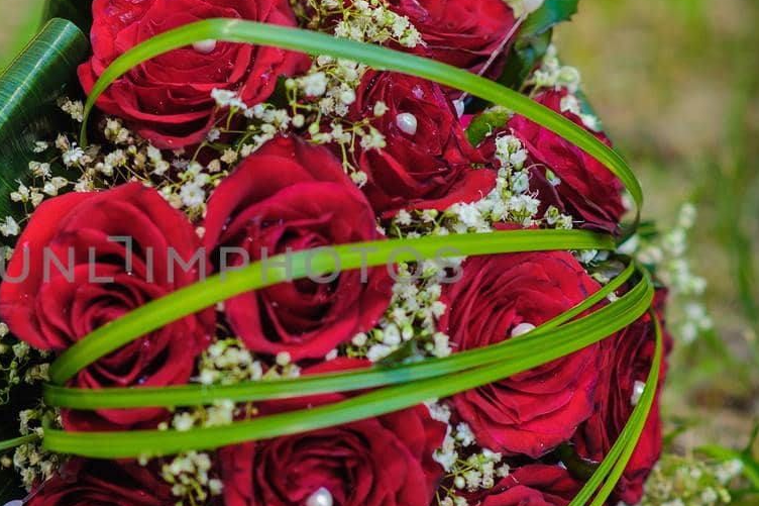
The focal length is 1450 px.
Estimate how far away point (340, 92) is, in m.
0.383
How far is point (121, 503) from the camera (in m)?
0.368
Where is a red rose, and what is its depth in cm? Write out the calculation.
Pixel: (103, 286)
Edge pixels: (64, 195), (157, 415)
Size in the image = sqrt((157 - 64)**2 + (415 - 195)**2) = 239 px
Real size ~ 5.9 cm
Distance = focal length * real size / size in the image = 1450 * 5.9 / 239 = 35.8 cm
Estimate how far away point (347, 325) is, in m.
0.349
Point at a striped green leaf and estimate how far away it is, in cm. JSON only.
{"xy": [1, 138], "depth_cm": 39.3}
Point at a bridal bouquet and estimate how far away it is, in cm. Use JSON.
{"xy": [274, 307], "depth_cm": 35.2}
